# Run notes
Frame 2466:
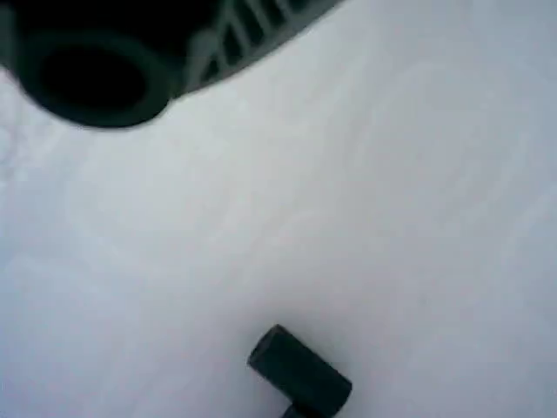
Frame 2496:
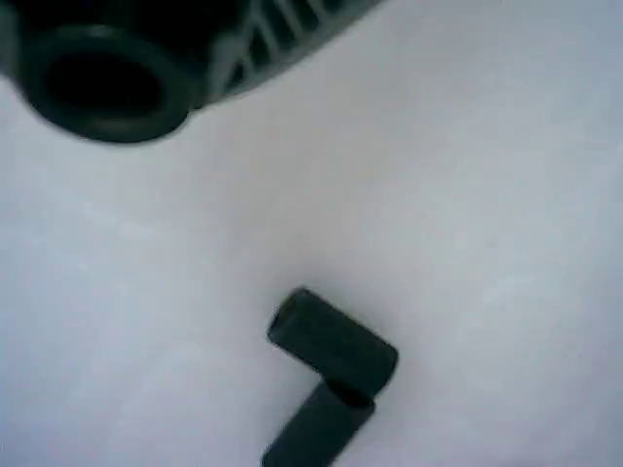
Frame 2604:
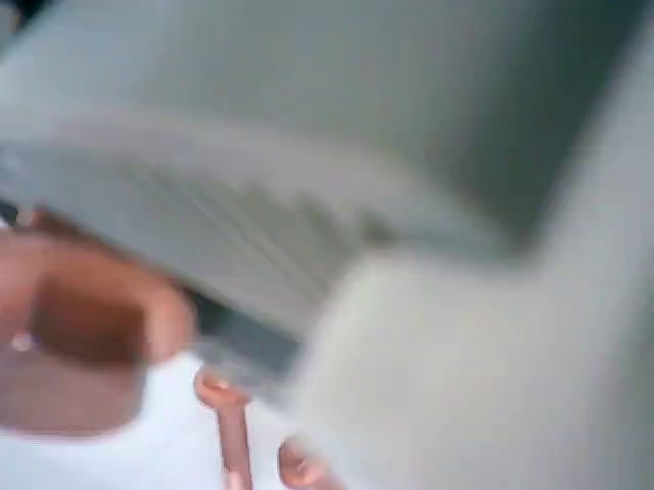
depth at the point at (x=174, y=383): 270 mm.
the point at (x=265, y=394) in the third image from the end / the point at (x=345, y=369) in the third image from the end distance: 63 mm.
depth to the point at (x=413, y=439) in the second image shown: 223 mm.
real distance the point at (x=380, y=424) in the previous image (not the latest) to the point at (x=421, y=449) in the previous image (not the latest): 26 mm.
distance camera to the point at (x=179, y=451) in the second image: 214 mm.
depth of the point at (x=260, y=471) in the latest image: 230 mm.
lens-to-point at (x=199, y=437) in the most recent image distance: 248 mm.
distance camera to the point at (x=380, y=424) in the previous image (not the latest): 221 mm.
